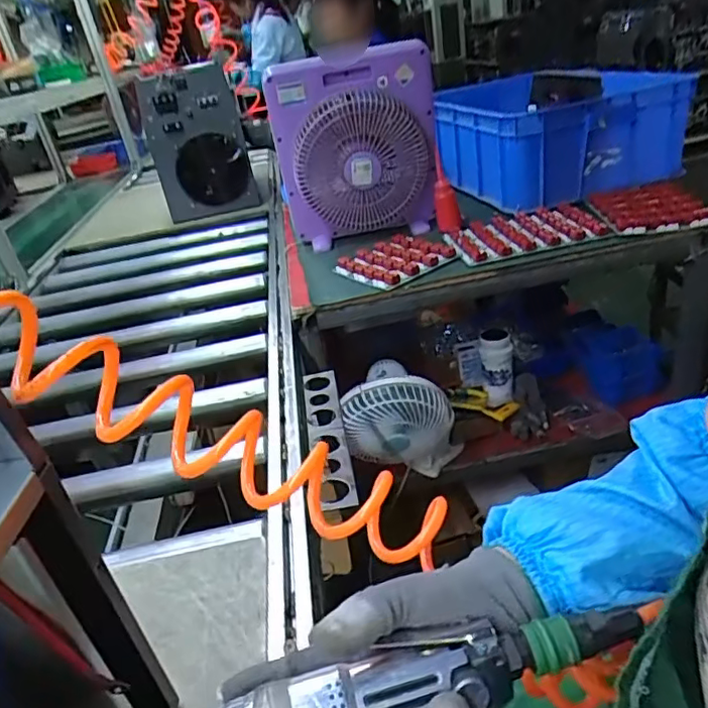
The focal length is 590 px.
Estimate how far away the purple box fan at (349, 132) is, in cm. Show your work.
Opposite edges: (325, 54), (325, 251)
Real span ≈ 38.2 cm
Span in pixels = 251 - 54 = 197 px
Depth = focal length · real span / span in pixels = 590 · 38.2 / 197 = 114.4 cm
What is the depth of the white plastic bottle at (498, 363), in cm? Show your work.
Opposite edges: (495, 328), (496, 407)
Real span ≈ 17.4 cm
Span in pixels = √((496 - 495)² + (407 - 328)²) = 79 px
Depth = focal length · real span / span in pixels = 590 · 17.4 / 79 = 129.9 cm
